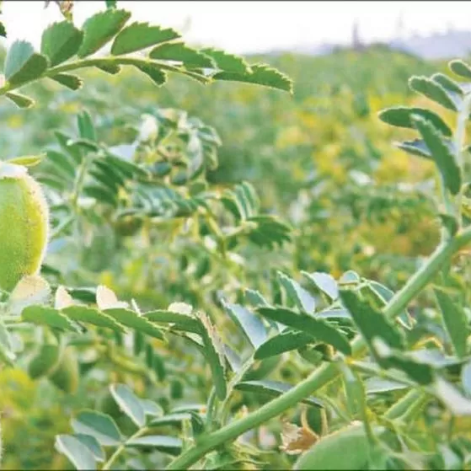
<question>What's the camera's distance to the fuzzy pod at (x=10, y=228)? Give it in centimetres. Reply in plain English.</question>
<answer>The distance between the lens and the fuzzy pod at (x=10, y=228) is 28.7 centimetres.</answer>
